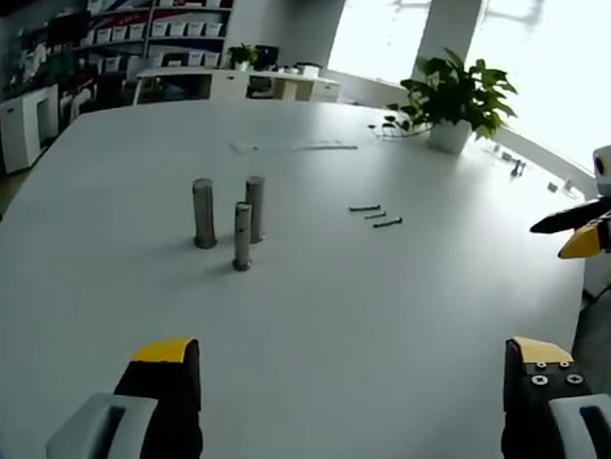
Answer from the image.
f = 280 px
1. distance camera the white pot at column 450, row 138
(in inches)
30.8 in.
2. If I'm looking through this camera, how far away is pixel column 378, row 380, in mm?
170 mm.
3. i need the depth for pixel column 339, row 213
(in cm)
35.6 cm.
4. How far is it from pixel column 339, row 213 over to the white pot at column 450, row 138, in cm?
66.4 cm.
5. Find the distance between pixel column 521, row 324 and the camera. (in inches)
8.5 in.
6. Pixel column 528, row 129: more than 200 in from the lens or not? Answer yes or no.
No.
